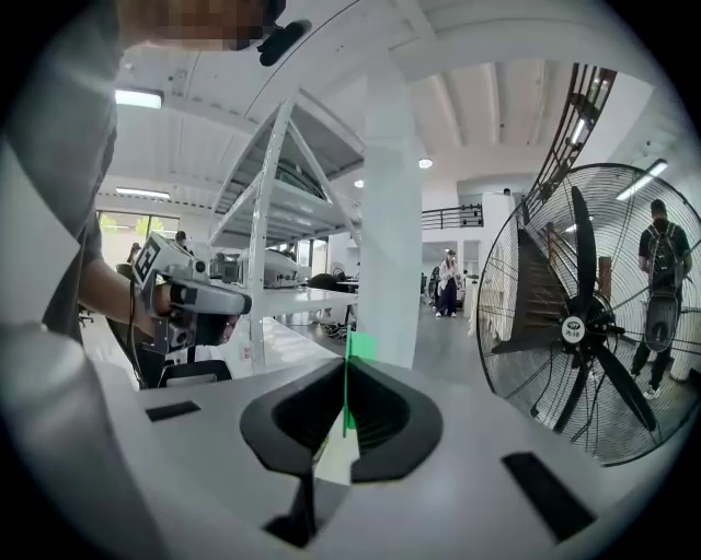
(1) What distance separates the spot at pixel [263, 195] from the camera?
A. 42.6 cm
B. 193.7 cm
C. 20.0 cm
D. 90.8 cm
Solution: A
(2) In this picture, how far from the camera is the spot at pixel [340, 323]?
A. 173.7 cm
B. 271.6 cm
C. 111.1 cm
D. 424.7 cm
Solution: B
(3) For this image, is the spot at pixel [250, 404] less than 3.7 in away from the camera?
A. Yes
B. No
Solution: A
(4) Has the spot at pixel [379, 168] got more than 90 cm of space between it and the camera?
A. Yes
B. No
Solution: B
